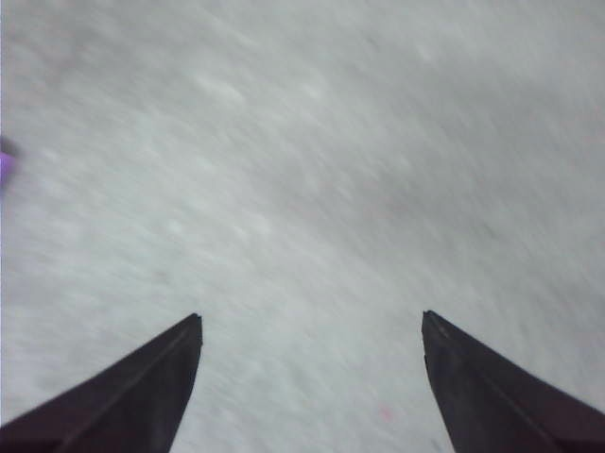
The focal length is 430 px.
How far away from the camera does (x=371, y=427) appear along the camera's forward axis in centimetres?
28.4

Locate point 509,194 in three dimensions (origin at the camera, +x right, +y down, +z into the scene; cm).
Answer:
(13.9, -2.1, 30.2)

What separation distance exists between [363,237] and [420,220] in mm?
42

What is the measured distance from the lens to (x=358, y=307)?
299 mm

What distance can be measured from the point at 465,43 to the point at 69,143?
12.52 inches

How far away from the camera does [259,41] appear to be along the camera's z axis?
0.343 meters

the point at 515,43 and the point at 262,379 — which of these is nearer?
the point at 262,379

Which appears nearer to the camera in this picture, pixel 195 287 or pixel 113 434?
pixel 113 434

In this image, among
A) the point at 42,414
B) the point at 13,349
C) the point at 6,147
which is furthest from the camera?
the point at 6,147

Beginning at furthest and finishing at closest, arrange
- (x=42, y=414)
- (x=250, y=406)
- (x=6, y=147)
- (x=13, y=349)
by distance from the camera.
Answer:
(x=6, y=147), (x=13, y=349), (x=250, y=406), (x=42, y=414)

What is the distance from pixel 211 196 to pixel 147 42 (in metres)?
0.144

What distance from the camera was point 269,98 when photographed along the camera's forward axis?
0.333 m

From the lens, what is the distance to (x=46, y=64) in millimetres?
357

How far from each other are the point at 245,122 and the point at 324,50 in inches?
3.31

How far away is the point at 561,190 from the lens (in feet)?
0.982

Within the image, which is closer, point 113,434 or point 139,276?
point 113,434

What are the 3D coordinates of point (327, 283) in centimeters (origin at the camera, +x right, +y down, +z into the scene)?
(1.2, 4.2, 30.3)

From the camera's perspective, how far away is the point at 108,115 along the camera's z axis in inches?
13.52

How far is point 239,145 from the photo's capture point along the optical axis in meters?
0.329

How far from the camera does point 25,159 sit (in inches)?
13.48

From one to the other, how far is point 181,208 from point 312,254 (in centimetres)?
10.6

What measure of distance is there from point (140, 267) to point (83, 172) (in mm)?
91

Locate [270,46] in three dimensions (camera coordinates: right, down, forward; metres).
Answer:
(-0.032, -0.142, 0.341)
